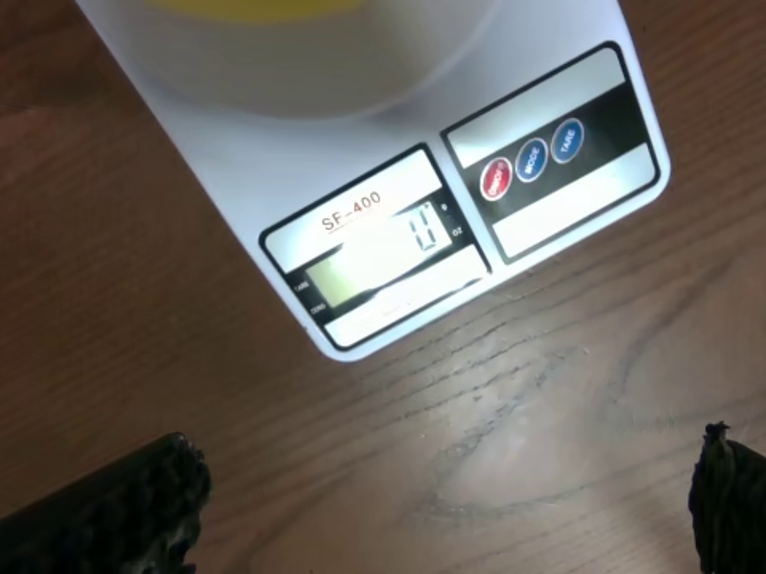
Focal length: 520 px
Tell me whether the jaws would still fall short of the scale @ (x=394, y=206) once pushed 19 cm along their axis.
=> No.
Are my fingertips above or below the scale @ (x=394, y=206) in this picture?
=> Below.
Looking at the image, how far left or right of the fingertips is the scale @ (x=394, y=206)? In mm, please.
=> 20 mm left.
